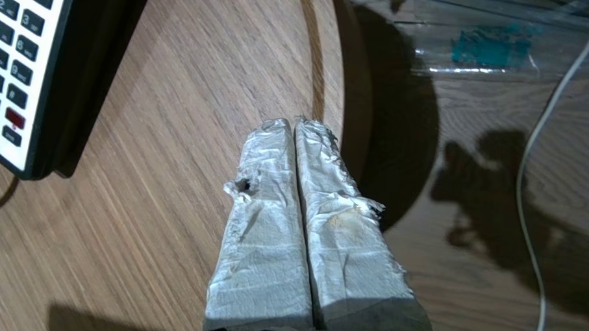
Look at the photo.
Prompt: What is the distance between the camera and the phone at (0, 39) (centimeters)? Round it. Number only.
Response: 22

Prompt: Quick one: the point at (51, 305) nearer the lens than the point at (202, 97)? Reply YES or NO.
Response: NO.

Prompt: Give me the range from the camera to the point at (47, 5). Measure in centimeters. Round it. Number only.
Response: 21

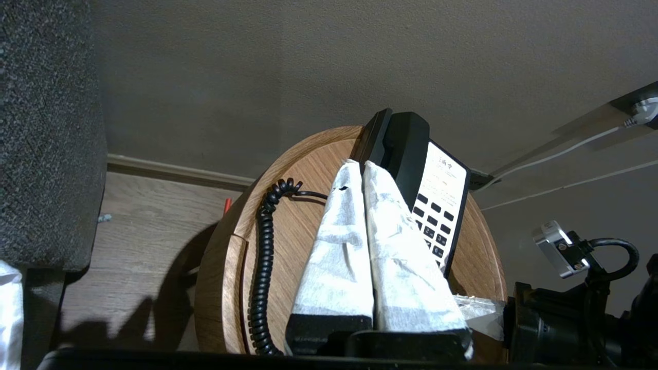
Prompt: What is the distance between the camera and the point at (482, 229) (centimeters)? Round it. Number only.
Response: 51

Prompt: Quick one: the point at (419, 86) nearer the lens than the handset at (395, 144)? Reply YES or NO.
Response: NO.

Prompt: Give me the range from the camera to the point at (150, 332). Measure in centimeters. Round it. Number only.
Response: 78

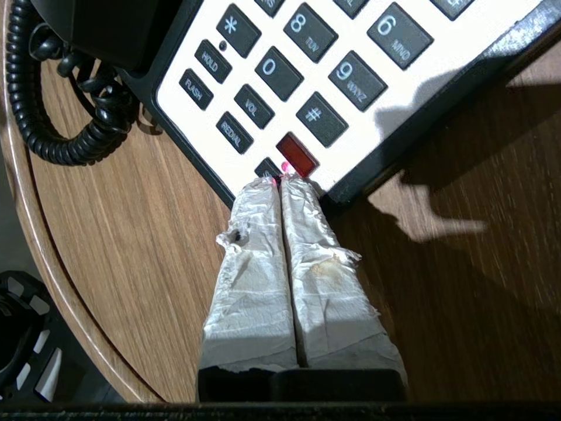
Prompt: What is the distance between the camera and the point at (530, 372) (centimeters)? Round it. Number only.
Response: 15

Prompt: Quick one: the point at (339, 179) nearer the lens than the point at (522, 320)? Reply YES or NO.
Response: YES.

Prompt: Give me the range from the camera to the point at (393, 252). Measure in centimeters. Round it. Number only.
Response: 16

